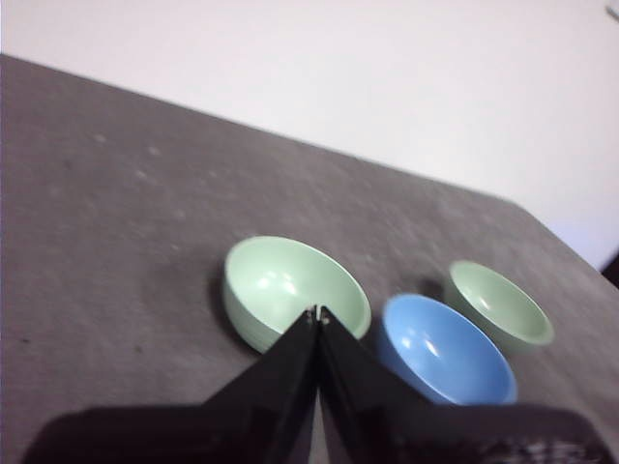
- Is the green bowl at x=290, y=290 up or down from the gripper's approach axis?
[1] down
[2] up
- [1] down
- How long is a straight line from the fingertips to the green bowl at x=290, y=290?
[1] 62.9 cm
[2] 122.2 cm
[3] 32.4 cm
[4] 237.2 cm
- [3] 32.4 cm
